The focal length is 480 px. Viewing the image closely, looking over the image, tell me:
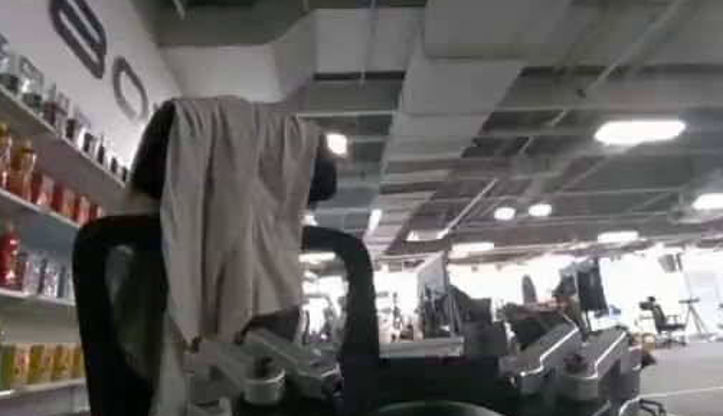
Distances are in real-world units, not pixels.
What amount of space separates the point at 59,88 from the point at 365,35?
0.340 m

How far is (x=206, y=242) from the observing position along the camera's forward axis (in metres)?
0.076

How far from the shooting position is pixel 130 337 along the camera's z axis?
0.261 feet

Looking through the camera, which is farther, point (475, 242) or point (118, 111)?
point (475, 242)

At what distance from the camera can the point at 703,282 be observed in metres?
0.898

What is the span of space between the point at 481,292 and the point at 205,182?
0.884 meters

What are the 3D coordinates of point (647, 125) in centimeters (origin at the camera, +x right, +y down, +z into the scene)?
(45.6, -13.1, 73.3)

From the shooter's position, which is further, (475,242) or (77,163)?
(475,242)

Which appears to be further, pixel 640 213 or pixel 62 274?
pixel 640 213

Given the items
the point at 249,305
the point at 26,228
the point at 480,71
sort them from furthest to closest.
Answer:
the point at 480,71 → the point at 26,228 → the point at 249,305

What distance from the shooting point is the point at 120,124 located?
0.392m

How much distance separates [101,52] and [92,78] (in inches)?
1.21

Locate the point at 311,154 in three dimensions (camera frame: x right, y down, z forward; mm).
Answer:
(-9, -10, 91)

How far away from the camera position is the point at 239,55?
0.519 metres

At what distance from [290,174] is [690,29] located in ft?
2.298

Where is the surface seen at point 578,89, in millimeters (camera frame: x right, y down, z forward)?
(326, -177, 698)

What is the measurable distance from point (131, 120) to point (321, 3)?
0.231 m

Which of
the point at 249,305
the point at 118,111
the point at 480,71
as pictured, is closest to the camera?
the point at 249,305

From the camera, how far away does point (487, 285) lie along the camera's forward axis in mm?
911

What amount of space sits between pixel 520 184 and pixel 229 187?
0.937 meters

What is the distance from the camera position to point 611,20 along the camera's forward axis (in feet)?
1.839

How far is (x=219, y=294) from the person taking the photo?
7.4 centimetres

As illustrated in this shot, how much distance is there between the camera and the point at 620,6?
1.753 feet
